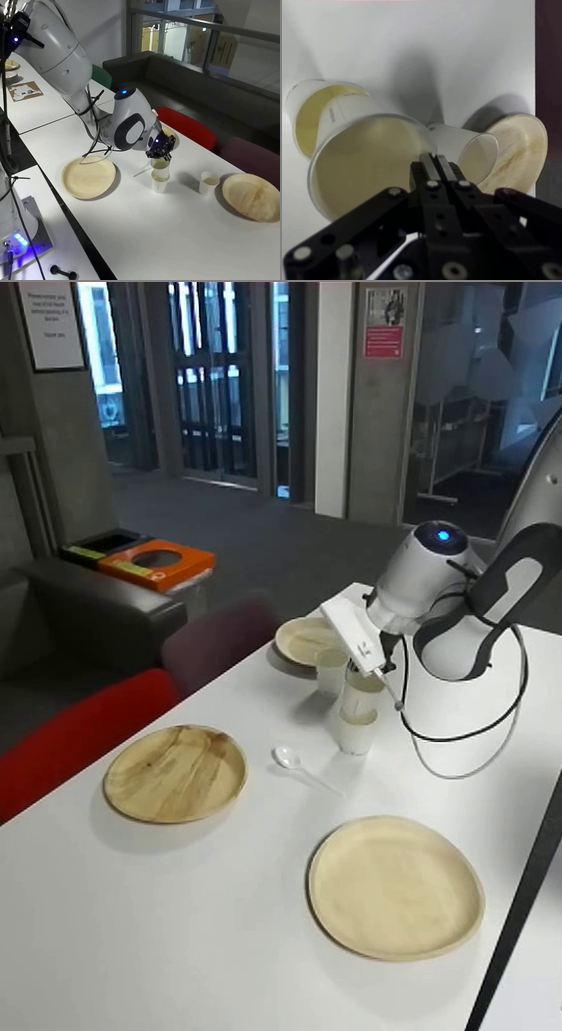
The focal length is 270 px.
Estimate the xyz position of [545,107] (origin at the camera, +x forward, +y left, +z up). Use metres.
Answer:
(0.698, -0.294, 0.077)

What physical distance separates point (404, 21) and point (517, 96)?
288 millimetres

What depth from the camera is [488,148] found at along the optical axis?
37.5 cm

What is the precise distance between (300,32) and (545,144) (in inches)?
19.38

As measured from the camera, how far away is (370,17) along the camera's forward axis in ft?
0.97

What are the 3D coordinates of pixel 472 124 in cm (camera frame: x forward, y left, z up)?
(47.2, -8.3, 2.6)

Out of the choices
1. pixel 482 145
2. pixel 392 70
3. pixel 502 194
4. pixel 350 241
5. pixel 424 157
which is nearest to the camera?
pixel 350 241

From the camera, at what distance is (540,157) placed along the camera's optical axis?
0.58 meters

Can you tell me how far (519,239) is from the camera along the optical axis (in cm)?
9.0

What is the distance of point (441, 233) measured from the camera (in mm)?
90

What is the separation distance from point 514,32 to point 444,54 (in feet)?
0.49

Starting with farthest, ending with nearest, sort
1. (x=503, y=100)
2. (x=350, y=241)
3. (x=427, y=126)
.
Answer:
1. (x=503, y=100)
2. (x=427, y=126)
3. (x=350, y=241)

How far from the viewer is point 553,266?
0.253 feet

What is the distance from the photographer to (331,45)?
277mm

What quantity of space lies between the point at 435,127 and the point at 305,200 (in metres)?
0.21

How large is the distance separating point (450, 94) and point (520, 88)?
17.5cm

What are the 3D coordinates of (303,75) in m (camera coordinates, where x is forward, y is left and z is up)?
(0.268, 0.126, 0.069)

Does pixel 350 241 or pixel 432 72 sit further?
pixel 432 72

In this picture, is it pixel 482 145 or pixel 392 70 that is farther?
pixel 482 145

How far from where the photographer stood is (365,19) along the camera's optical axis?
0.29m

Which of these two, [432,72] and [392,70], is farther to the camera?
[432,72]

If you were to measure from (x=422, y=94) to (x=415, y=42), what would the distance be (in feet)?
0.23

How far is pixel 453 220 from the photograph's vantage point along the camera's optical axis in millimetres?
96
